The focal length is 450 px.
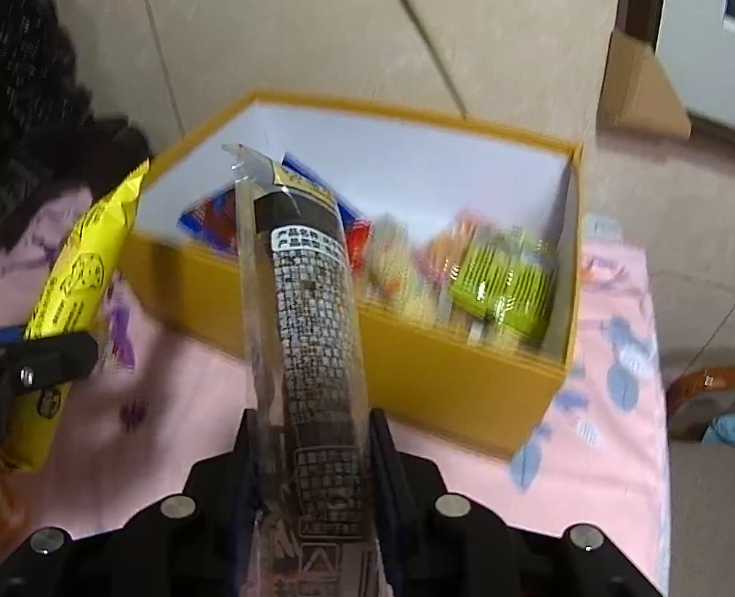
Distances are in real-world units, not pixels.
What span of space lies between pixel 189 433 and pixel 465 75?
0.404 metres

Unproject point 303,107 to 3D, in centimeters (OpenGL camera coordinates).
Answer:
(-5.9, 18.8, -40.9)

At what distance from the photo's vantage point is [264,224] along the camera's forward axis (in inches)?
5.20

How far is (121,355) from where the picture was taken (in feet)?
1.095

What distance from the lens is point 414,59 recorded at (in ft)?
1.291

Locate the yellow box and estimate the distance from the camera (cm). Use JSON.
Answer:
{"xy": [437, 372], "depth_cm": 23.7}

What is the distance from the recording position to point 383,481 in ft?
0.300

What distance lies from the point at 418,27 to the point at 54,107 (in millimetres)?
413

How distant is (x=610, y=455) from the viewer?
280 mm

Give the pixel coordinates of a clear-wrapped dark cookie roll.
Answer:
(311,335)

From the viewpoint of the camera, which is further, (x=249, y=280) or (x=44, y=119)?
(x=44, y=119)

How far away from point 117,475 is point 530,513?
29.2 cm

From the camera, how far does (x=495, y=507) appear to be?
0.866 feet

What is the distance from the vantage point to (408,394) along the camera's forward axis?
26.4cm

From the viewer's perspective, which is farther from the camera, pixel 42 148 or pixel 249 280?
pixel 42 148

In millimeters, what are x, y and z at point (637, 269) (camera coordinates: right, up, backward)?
(275, 30, -394)

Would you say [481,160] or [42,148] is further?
[42,148]

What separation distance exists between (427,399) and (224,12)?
16.36 inches

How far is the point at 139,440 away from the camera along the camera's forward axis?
0.294m
